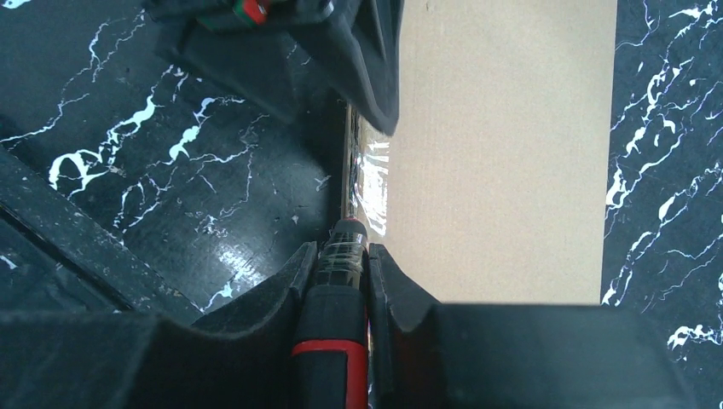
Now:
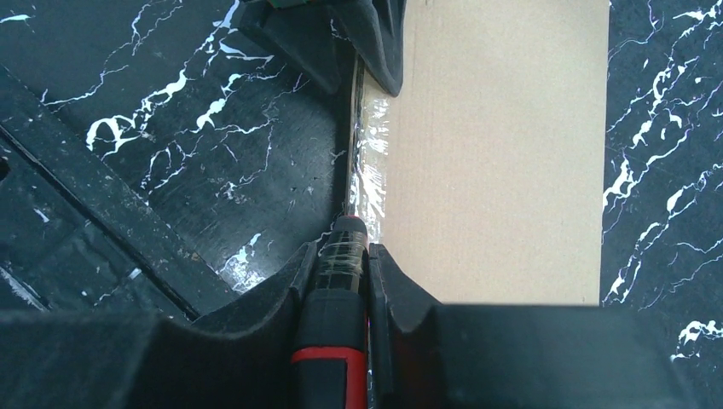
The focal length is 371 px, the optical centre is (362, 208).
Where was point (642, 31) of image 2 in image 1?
[637, 33]
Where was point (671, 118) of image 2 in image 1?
[665, 123]
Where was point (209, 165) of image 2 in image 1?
[186, 199]
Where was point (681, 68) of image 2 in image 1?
[676, 70]
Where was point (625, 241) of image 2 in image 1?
[617, 252]
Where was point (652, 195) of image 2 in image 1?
[645, 204]
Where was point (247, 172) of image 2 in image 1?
[227, 204]
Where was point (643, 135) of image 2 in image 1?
[636, 143]
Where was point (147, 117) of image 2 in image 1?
[114, 150]
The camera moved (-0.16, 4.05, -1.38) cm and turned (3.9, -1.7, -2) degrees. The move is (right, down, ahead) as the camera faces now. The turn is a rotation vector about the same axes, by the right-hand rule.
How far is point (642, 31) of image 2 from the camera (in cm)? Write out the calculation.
Same point in image 1: (637, 33)
Lens distortion: small
Corrected for the turn = (637, 33) rotated by (-3.9, 1.7, 2) degrees = (652, 69)
Disparity in y = 69 − 31 = 38 px
Pixels from centre = 69 − 208 = -139 px
Depth = (focal length × move down − pixels from centre × move ahead) / disparity = (371 × 4.05 − (-139) × (-1.38)) / 38 = (1502.55 − 191.82) / 38 = 1310.73 / 38 = 34.5 cm
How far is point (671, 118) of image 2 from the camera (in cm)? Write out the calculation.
Same point in image 1: (665, 123)
Lens distortion: small
Corrected for the turn = (665, 123) rotated by (-3.9, 1.7, 2) degrees = (682, 158)
Disparity in y = 158 − 118 = 40 px
Pixels from centre = 158 − 208 = -50 px
Depth = (focal length × move down − pixels from centre × move ahead) / disparity = (371 × 4.05 − (-50) × (-1.38)) / 40 = (1502.55 − 69) / 40 = 1433.55 / 40 = 35.8 cm
